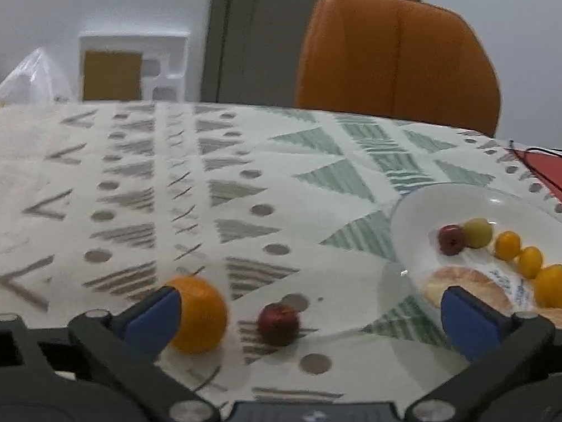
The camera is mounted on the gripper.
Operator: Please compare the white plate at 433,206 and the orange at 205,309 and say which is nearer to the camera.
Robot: the orange
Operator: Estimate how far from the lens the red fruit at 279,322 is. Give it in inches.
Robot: around 8.6 inches
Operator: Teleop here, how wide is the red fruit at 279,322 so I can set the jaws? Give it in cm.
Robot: around 2.4 centimetres
